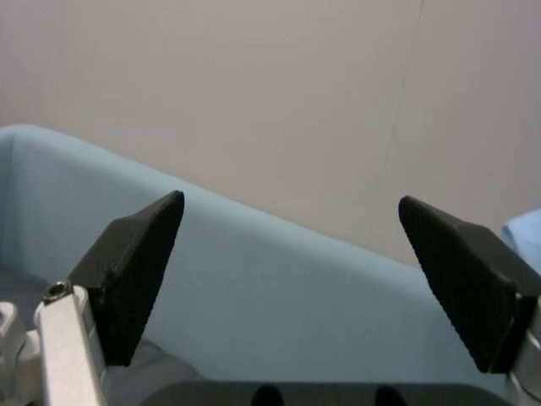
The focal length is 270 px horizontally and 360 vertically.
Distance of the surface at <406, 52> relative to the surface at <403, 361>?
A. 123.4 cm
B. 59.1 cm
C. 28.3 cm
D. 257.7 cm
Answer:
B
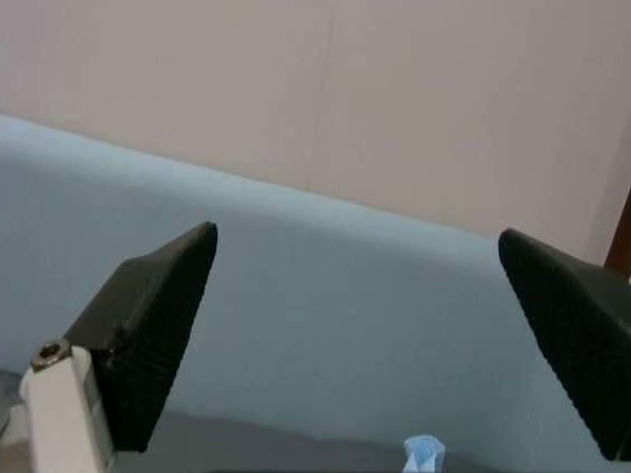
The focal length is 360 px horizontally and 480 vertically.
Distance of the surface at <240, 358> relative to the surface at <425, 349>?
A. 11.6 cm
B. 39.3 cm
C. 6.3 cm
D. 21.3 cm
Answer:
B
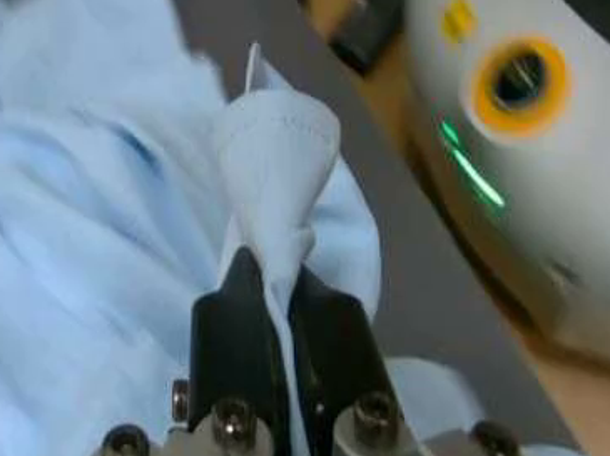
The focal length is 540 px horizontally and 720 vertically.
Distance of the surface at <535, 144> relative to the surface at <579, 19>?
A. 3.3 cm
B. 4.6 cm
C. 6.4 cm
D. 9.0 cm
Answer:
D
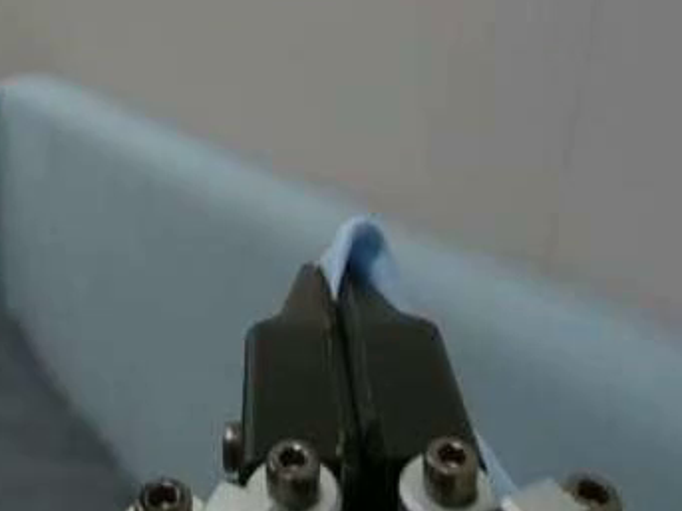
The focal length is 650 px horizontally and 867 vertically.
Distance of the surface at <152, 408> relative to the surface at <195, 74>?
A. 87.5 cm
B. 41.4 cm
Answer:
B
